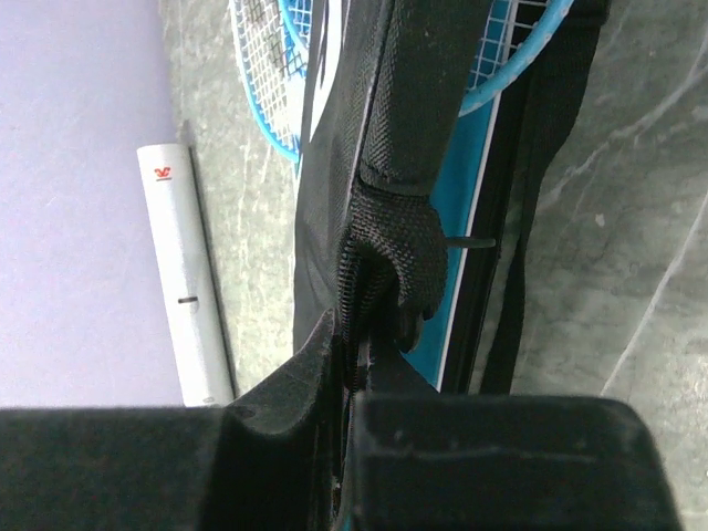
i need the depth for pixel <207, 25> 54.3 centimetres
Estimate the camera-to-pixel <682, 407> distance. 18.2 centimetres
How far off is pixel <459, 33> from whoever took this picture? 9.7 centimetres
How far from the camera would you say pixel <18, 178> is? 65.3 centimetres
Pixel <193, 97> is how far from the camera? 62.7 centimetres
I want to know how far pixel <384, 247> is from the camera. 11.1 centimetres
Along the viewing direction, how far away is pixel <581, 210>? 20.5 centimetres
